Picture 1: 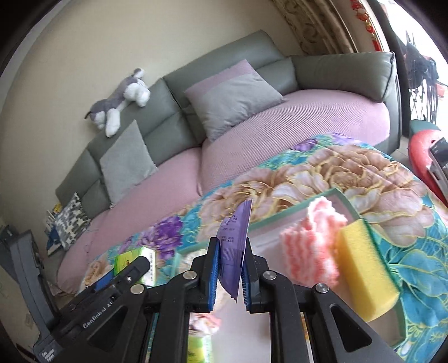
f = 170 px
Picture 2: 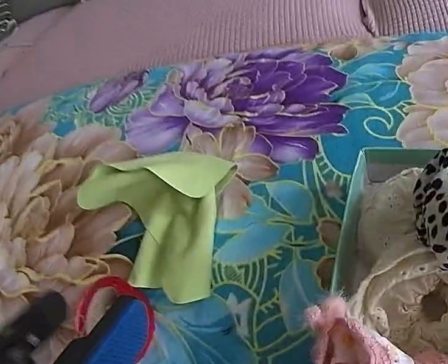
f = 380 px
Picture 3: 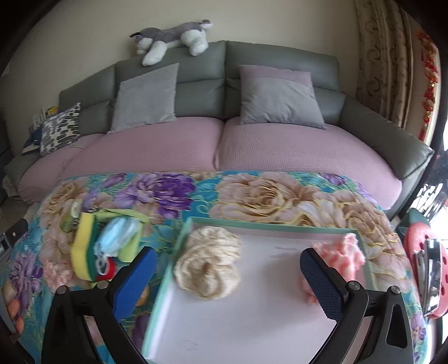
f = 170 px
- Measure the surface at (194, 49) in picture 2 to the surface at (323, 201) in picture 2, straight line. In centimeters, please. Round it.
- 28 cm
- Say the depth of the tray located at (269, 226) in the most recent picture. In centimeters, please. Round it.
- 26 cm
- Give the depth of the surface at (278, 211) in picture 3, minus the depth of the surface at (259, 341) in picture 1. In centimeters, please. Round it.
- 17 cm
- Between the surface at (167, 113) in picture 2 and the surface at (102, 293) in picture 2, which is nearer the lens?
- the surface at (102, 293) in picture 2
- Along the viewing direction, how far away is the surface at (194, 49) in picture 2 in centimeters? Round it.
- 42 cm
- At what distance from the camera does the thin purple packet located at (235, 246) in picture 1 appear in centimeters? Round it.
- 10 cm
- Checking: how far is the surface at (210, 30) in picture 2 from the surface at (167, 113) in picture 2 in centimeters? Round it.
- 16 cm
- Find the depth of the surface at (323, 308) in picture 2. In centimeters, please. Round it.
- 14 cm
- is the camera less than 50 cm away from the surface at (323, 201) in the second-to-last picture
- yes
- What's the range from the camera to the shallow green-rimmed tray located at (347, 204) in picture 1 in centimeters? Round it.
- 19 cm
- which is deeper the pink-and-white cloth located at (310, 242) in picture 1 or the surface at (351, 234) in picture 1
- the pink-and-white cloth located at (310, 242) in picture 1
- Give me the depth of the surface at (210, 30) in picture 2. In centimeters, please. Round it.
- 44 cm
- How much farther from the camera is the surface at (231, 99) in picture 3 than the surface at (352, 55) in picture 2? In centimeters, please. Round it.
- 53 cm
